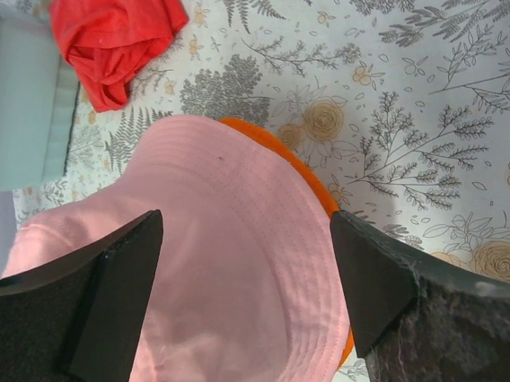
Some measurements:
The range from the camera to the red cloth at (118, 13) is 0.44m.
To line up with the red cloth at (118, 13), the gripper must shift left.
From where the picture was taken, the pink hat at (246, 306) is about 0.19m away.
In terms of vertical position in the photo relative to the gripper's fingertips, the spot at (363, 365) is further down.
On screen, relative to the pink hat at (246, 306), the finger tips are higher.
